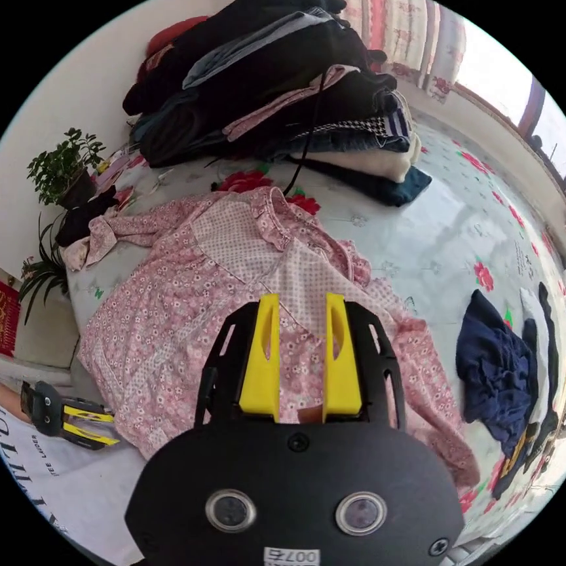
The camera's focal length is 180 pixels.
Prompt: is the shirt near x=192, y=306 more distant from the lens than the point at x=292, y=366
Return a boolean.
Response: true

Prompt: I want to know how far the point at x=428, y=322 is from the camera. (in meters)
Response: About 0.246 meters from the camera.

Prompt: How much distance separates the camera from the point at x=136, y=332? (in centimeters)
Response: Its depth is about 26.5 centimeters.

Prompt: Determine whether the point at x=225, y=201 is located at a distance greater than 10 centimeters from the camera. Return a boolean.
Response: true

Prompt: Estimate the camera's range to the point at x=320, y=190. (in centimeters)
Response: It's roughly 38.6 centimeters from the lens.

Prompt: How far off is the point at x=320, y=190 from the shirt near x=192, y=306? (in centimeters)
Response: Around 35.5 centimeters, point to point.

